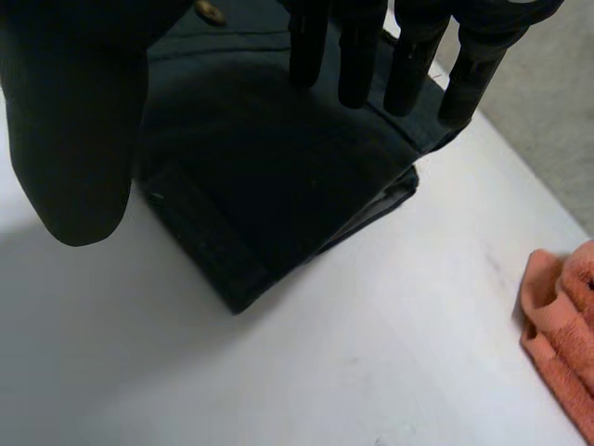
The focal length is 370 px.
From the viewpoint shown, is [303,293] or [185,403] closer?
[185,403]

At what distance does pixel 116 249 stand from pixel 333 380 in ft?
0.33

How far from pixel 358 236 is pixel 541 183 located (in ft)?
1.75

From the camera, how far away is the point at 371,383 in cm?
16.5

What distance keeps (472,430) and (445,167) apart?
0.24 m

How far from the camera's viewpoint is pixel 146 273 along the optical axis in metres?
0.13

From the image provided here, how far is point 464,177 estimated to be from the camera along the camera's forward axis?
1.234ft

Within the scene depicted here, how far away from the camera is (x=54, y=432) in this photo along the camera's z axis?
0.313 feet

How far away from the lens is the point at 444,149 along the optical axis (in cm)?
38.6

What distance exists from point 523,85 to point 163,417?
0.66m

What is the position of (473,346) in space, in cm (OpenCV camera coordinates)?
(11.1, 7.8, 22.5)

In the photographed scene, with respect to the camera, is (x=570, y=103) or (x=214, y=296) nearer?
(x=214, y=296)

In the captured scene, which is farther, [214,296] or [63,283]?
[214,296]

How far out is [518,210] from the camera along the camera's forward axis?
427mm

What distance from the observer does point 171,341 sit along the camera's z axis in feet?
0.41

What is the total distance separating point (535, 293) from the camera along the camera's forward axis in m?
0.29

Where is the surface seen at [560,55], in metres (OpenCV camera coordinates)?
(0.388, -0.240, 0.527)

